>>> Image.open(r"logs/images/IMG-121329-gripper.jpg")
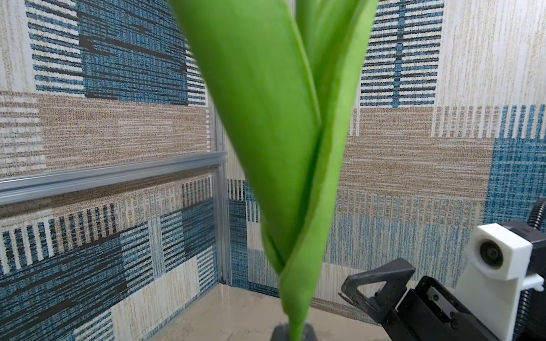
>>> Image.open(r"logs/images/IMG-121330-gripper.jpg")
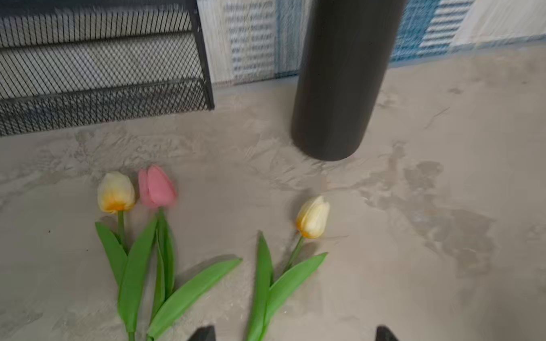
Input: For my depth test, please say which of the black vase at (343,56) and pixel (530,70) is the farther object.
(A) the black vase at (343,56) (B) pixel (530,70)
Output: (B)
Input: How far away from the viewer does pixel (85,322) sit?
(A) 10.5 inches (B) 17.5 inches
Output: (A)
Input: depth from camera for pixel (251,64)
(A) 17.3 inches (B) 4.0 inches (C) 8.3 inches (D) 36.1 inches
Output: (A)
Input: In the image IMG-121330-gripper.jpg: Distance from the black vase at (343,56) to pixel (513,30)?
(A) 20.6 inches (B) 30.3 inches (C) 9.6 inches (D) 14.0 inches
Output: (A)
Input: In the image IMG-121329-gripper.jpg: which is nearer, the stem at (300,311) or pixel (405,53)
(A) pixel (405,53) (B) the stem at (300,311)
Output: (B)
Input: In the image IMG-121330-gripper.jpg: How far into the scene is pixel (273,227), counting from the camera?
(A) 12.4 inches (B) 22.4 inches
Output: (A)
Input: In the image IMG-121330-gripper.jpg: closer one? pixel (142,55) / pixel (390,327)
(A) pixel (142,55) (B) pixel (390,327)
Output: (B)
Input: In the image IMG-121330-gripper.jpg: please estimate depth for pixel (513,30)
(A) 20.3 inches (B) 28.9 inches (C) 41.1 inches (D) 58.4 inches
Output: (A)
